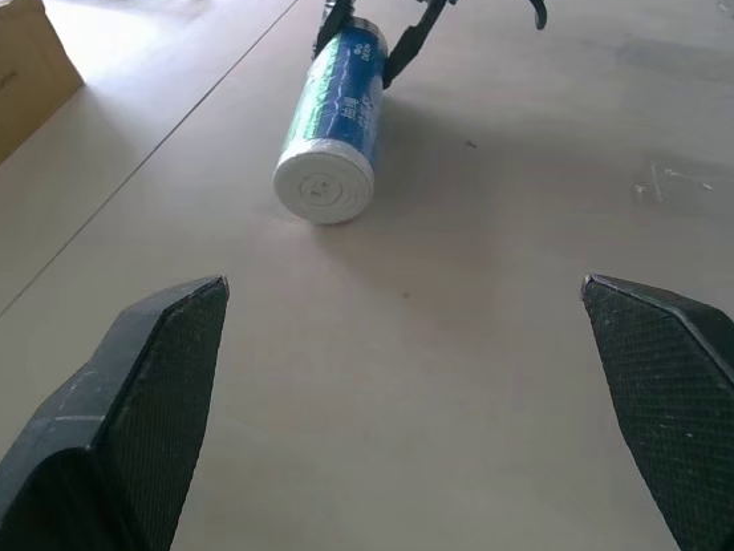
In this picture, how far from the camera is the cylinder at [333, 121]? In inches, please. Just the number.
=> 10.9
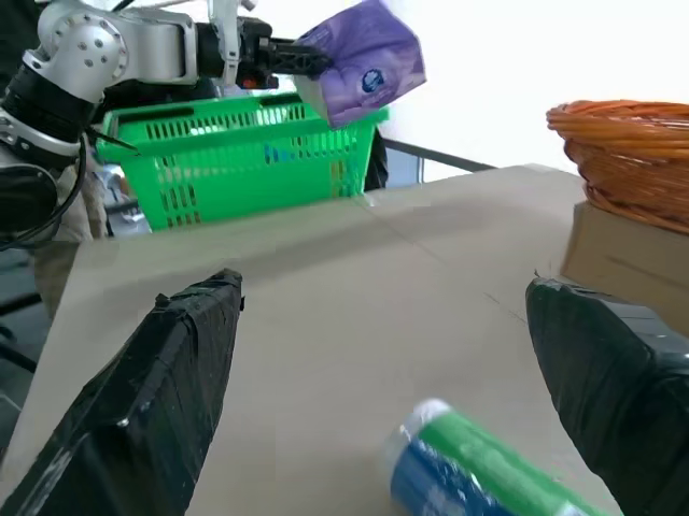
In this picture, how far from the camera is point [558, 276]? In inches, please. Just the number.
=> 16.8
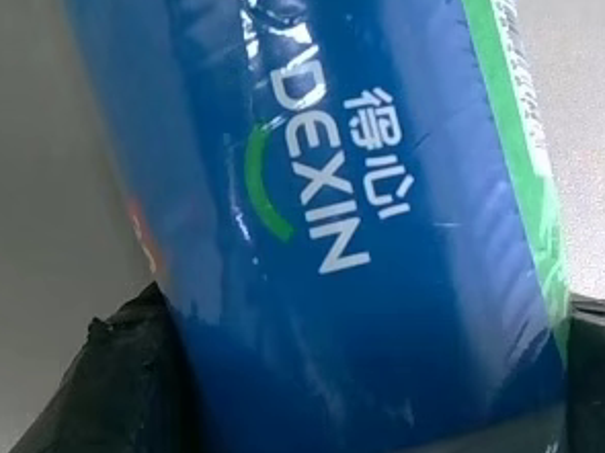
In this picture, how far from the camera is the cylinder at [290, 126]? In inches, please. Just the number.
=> 2.7
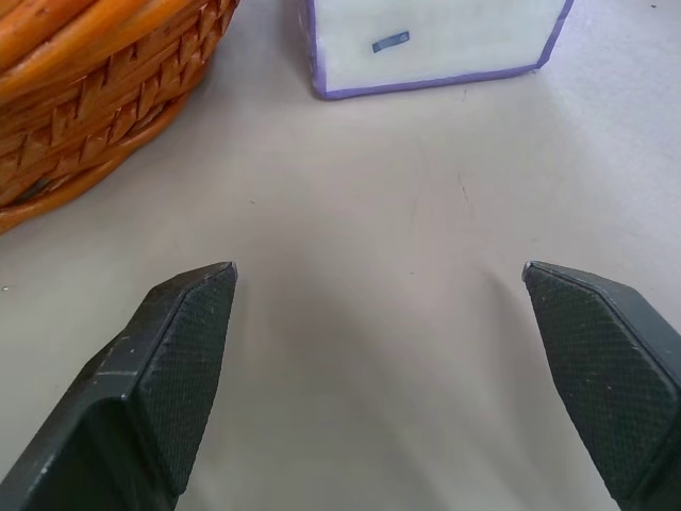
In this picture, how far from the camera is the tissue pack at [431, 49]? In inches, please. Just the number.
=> 5.6
